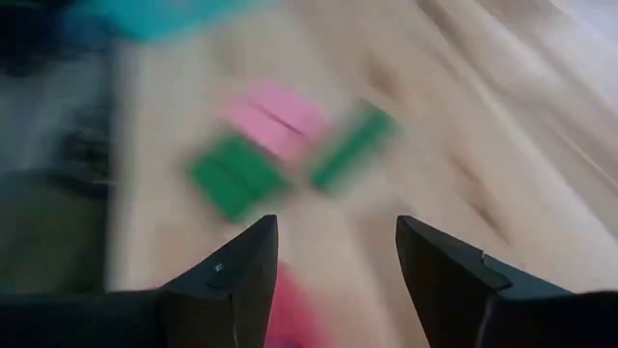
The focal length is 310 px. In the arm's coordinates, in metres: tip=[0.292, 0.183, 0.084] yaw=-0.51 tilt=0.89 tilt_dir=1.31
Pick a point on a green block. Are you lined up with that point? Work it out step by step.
Green block: pixel (377, 126)
Going straight down, the gripper lands at: (379, 276)
Error right in the picture ≈ 0.008 m
Error up in the picture ≈ 0.111 m
Picture right, in the arm's axes = (cos(yaw), sin(yaw)) = (cos(-0.51), sin(-0.51)) = (0.873, -0.488)
Picture up, in the arm's axes = (-sin(yaw), cos(yaw)) = (0.488, 0.873)
Move = error right × picture right + error up × picture up = 0.008 × (0.873, -0.488) + 0.111 × (0.488, 0.873) = (0.061, 0.093) m
New position = tip + move = (0.292, 0.183) + (0.061, 0.093) = (0.353, 0.276) m
Length of the move = √(0.061² + 0.093²) = 0.111 m
Lined up (within 0.02 m)? 0.111 ≥ 0.02, so no
